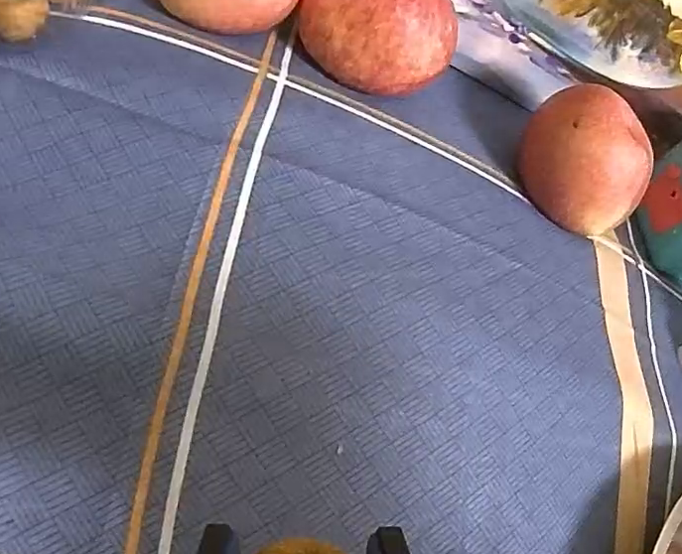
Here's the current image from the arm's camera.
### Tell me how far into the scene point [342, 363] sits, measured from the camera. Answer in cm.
21.4 cm

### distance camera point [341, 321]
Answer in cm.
22.2 cm

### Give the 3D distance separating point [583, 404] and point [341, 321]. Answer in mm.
124 mm

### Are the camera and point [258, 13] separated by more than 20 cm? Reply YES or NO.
YES

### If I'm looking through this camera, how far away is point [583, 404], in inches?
10.2 in

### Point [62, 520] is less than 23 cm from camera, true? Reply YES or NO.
YES

